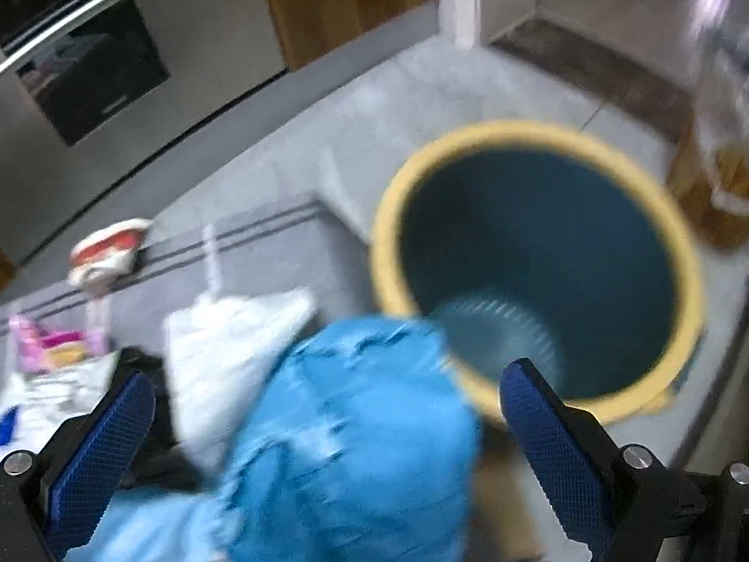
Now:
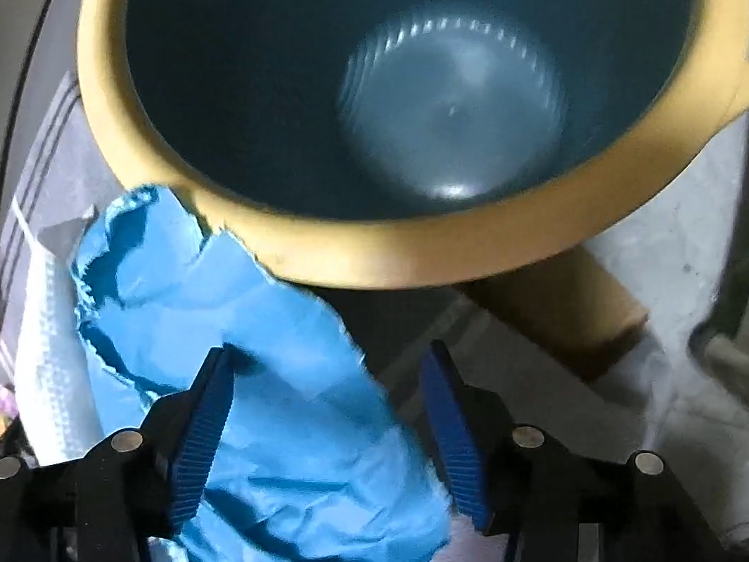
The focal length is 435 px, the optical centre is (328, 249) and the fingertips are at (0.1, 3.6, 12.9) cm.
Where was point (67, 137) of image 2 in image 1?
[299, 232]
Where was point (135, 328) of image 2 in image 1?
[358, 381]
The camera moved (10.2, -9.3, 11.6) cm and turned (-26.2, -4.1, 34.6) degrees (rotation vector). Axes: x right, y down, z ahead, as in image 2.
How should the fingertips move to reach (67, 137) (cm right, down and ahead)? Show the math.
Match in image 1: (299, 232)
Lens distortion: too large to triangulate
Depth ≈ 22.3 cm
Right of the camera ≈ -15.8 cm
Down from the camera ≈ -6.8 cm
Offset = (right, down, depth) − fingertips = (-15.8, -6.8, 22.3) − (0.1, 3.6, 12.9) = (-15.9, -10.4, 9.4) cm
Between the fingers? no
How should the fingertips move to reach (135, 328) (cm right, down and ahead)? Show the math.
Match in image 1: (358, 381)
Lens distortion: too large to triangulate
Depth ≈ 13.4 cm
Right of the camera ≈ -6.5 cm
Down from the camera ≈ 2.7 cm
Offset = (right, down, depth) − fingertips = (-6.5, 2.7, 13.4) − (0.1, 3.6, 12.9) = (-6.6, -0.9, 0.5) cm
Between the fingers? no
